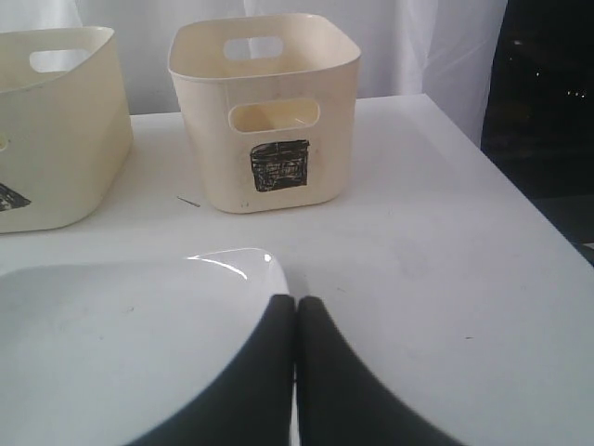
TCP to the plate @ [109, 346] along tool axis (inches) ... 7
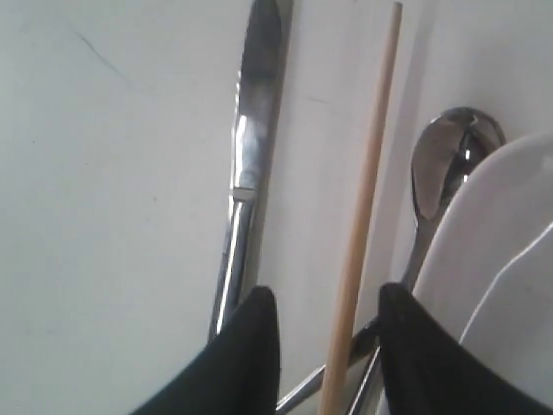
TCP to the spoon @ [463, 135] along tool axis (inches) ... 3
